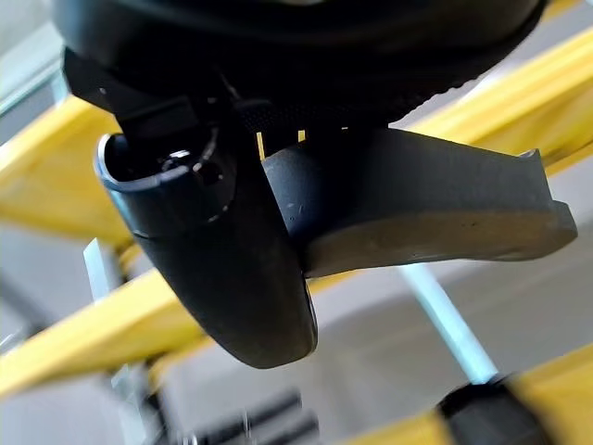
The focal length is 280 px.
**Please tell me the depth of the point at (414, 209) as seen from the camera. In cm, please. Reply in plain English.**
From the lens, the point at (414, 209) is about 8.6 cm away.

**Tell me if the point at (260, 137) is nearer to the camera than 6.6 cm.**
No.

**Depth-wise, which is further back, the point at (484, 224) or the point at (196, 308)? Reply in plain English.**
As for the point at (484, 224) and the point at (196, 308), the farther away is the point at (484, 224).

